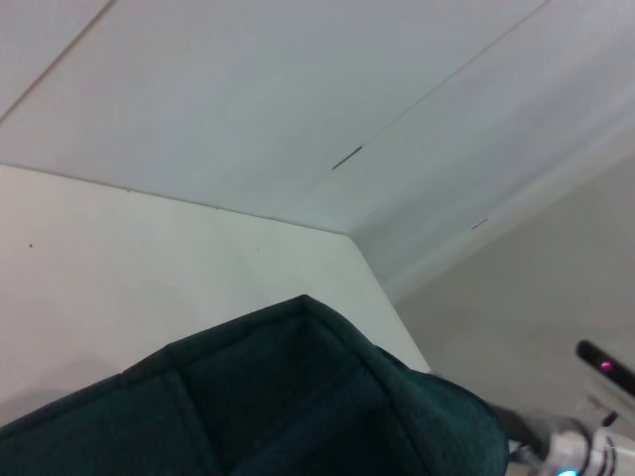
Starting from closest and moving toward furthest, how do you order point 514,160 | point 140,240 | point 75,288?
1. point 75,288
2. point 140,240
3. point 514,160

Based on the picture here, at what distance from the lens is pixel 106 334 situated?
41.5cm

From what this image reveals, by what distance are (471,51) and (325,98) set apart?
157 mm

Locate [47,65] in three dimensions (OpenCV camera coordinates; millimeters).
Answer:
(-159, -106, 368)

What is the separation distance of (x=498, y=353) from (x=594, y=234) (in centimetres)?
35.3

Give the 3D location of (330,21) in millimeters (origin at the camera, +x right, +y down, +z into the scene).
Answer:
(15, -163, 451)

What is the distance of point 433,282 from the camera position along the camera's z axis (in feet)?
4.975

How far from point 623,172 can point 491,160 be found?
1.926 feet

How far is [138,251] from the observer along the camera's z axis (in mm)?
498

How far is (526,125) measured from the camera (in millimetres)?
852

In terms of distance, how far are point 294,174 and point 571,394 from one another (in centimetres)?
105.7

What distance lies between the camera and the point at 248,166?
0.598m

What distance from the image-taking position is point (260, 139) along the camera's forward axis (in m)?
0.562

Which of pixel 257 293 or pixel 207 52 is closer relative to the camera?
pixel 207 52

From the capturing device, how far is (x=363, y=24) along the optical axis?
473mm

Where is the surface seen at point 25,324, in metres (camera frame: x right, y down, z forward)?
(-0.171, 0.050, 0.366)

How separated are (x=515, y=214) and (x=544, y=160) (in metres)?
0.301

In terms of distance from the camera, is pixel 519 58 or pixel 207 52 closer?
pixel 207 52

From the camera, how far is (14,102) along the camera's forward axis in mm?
382

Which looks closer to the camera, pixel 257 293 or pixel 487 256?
pixel 257 293

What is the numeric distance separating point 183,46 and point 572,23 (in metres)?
0.431

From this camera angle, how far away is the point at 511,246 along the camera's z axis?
1.438m

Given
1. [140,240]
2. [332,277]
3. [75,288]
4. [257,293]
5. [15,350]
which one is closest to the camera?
[15,350]
